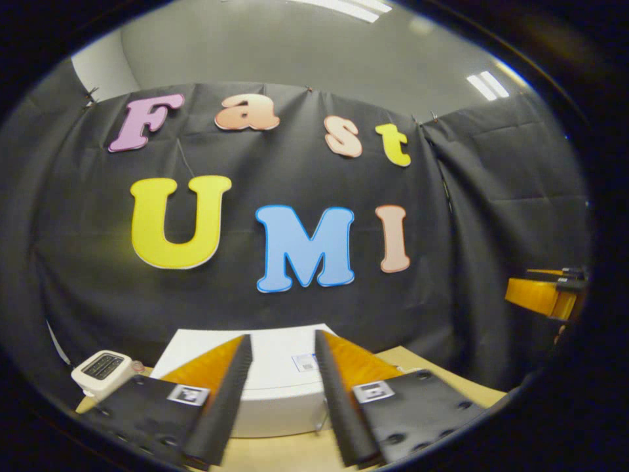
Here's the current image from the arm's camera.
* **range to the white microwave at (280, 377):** 0.305 m
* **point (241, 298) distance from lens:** 0.618 m
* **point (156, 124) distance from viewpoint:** 0.544 m
